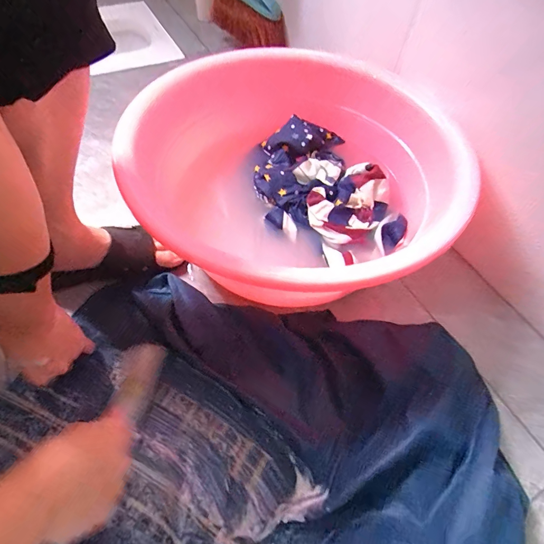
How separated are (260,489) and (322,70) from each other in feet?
2.123

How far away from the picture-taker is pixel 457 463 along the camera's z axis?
1.247 feet

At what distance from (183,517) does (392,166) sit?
1.978 ft

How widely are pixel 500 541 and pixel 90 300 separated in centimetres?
58.0

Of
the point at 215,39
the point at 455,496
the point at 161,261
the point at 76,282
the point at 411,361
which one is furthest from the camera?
the point at 215,39

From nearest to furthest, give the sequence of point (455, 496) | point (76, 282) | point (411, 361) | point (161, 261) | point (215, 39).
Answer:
point (455, 496) → point (411, 361) → point (76, 282) → point (161, 261) → point (215, 39)

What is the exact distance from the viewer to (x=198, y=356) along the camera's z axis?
1.554 feet

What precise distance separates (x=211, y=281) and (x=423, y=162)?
0.401m

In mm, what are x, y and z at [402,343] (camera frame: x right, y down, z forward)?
(181, 99, 466)

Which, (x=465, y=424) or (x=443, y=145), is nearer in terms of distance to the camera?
(x=465, y=424)

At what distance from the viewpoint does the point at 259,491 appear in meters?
0.400

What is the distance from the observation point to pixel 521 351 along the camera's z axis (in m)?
0.520

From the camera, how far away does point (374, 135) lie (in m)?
0.614

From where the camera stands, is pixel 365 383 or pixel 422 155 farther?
pixel 422 155

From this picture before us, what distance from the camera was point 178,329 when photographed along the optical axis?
48.6 cm

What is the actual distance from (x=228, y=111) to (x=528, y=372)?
660 mm

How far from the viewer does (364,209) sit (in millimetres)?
556

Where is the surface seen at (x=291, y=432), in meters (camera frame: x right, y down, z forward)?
(0.026, 0.207, 0.431)

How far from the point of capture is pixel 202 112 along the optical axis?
0.623 metres

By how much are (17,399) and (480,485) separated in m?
0.579

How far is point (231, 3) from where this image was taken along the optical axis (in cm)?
88.2

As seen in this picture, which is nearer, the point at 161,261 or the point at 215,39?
the point at 161,261

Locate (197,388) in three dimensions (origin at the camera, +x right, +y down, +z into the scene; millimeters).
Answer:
(-102, 159, 458)
